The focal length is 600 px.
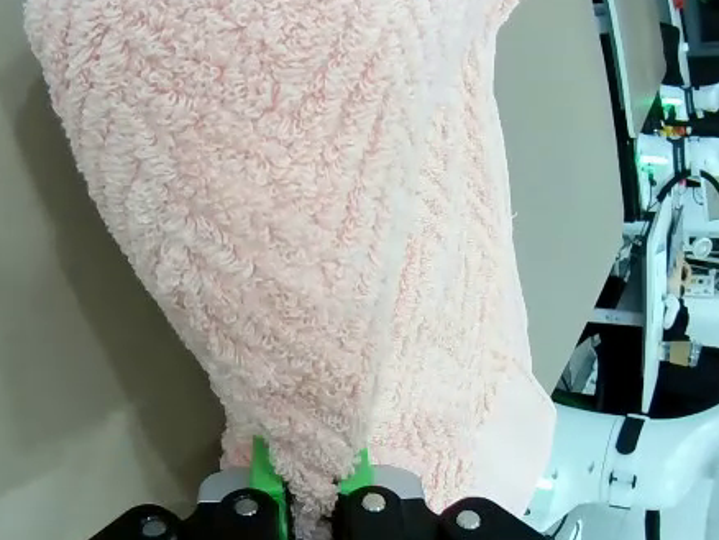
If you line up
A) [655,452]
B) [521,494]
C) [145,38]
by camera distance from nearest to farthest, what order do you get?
[145,38]
[521,494]
[655,452]

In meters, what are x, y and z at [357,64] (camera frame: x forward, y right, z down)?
(0.107, 0.000, -0.038)

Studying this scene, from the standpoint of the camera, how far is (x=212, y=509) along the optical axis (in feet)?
0.33

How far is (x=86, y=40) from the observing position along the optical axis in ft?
0.31

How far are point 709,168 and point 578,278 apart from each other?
49.10 inches

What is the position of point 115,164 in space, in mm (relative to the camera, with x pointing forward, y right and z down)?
(101, -44, -19)

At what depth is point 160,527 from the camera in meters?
0.09

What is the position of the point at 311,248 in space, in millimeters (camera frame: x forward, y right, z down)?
(109, -9, -4)

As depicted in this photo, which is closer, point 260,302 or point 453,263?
point 260,302

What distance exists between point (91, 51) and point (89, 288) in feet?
0.24

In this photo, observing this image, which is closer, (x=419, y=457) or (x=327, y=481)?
(x=327, y=481)

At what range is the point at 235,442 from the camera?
120 millimetres

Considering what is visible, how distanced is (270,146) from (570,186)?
1.510 ft

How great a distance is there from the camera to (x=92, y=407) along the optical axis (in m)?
0.15

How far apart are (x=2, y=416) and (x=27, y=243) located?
0.146 feet

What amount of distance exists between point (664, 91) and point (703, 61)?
2.08 m

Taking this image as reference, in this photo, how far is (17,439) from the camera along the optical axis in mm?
131

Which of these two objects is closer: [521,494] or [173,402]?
[173,402]

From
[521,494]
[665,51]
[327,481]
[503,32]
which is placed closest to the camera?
[327,481]

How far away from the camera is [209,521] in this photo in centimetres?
9.8

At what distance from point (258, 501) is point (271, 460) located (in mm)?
14

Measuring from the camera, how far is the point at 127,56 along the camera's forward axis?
0.10 meters

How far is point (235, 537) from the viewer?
0.09 metres
